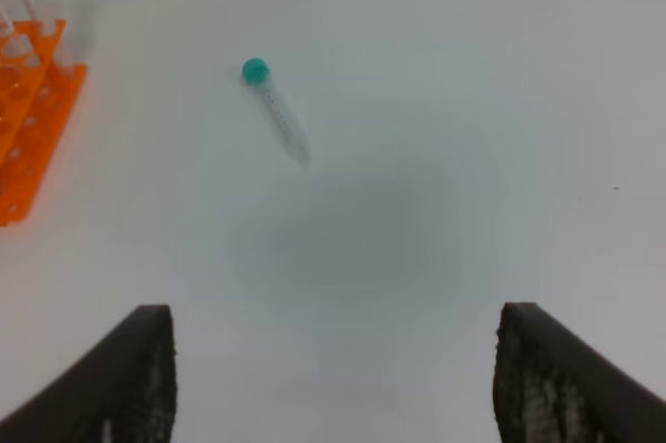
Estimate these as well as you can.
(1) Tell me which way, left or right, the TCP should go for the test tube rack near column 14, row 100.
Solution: Pretty sure it's left.
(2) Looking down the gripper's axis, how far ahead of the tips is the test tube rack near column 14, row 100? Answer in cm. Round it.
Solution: That'd be 39 centimetres.
